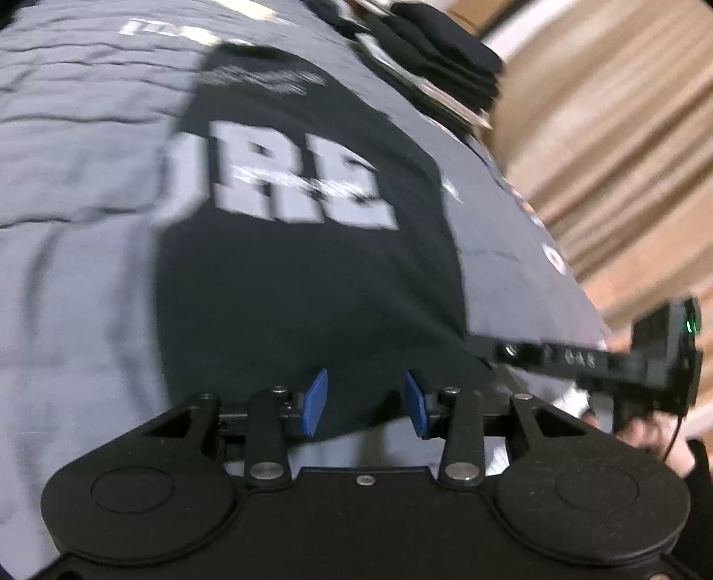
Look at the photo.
1. How much further away from here is point [615, 118] than point [439, 155]?
0.469 metres.
2. How much further away from here is point [217, 26] than point [299, 350]?
0.219 metres.
3. What is the distance between point [250, 259] and point [242, 367], measured point to point?
0.048 metres.
4. Point [128, 219] is how far from the camera?
0.142 metres.
5. Distance from camera to point [250, 259]: does it exceed 0.08 metres?
Yes.
6. How far away from the viewer does point [242, 367] sit?
0.126 metres.
